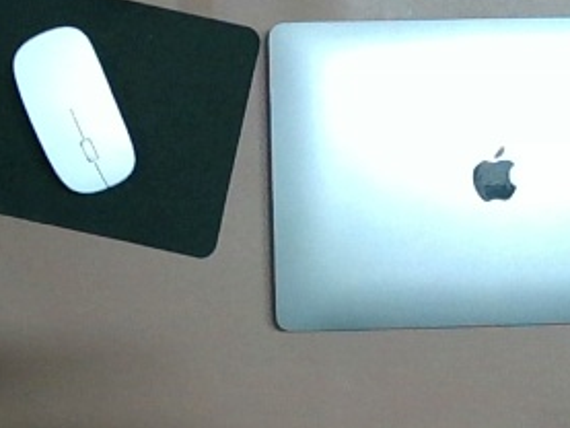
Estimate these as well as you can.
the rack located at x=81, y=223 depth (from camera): no rack in this image
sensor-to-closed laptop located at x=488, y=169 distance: 0.55m
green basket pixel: green basket not visible
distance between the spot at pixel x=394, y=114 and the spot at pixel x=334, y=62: 0.05m
